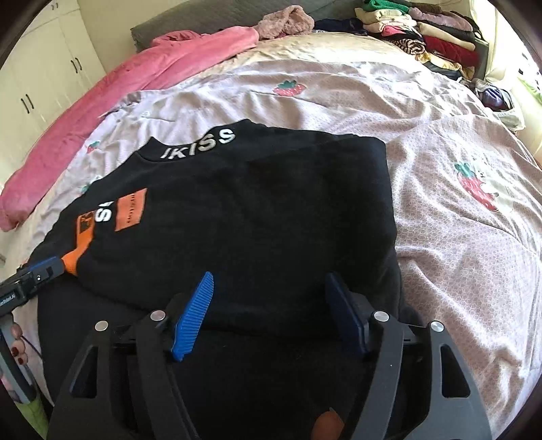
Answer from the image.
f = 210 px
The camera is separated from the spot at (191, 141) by 25 centimeters.
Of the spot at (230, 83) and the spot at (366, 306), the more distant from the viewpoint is the spot at (230, 83).
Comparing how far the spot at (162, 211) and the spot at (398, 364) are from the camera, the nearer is the spot at (398, 364).
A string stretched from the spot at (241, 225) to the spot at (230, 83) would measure 34 centimeters.
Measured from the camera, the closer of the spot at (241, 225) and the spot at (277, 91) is the spot at (241, 225).
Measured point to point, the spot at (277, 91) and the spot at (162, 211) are 26 centimeters apart.
